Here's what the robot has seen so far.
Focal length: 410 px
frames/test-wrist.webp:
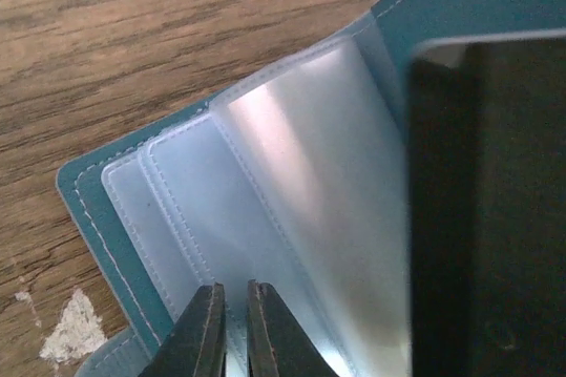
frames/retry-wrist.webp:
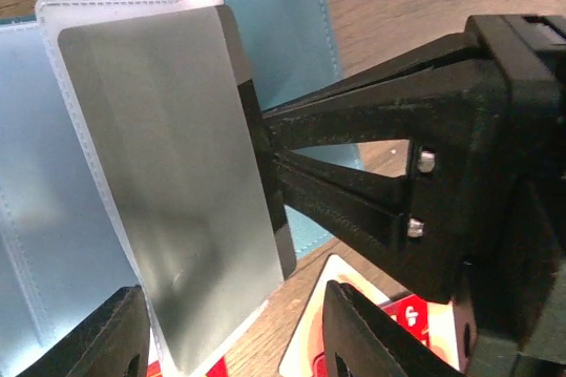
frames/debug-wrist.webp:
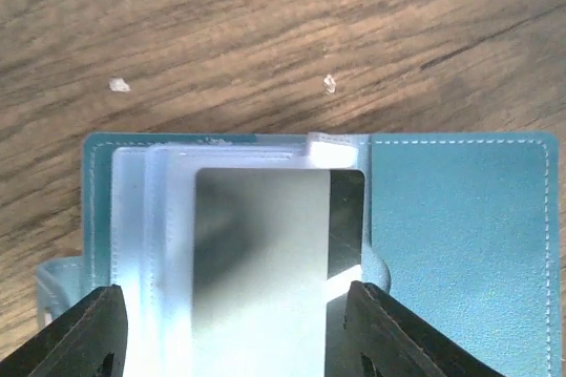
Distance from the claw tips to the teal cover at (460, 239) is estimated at 3.4 in.
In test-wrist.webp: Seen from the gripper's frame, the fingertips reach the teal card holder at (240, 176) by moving 0.0 in right, 1.1 in up and 0.5 in forward.
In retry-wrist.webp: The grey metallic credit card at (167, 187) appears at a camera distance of 3.9 in.
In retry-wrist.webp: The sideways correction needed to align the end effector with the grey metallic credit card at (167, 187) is 0.6 in left.
